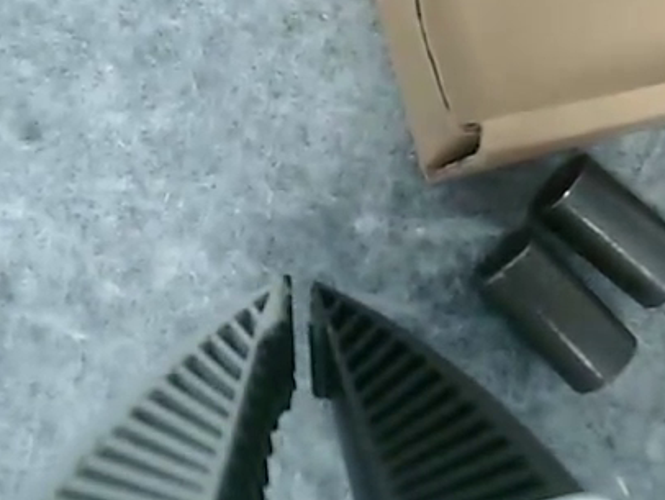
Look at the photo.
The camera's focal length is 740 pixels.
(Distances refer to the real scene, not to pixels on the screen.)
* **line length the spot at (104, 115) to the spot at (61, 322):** 43 mm
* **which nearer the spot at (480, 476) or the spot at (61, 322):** the spot at (480, 476)
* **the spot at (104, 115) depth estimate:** 156 mm
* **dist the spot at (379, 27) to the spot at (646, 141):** 67 mm
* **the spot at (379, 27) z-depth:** 164 mm
